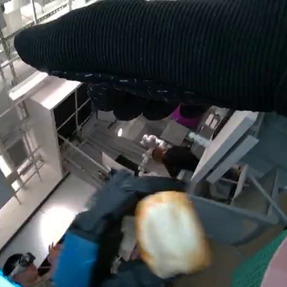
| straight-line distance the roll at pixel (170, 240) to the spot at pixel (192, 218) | 20 mm |
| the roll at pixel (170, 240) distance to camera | 155 mm |
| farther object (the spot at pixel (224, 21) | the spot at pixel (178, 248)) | The spot at pixel (178, 248) |
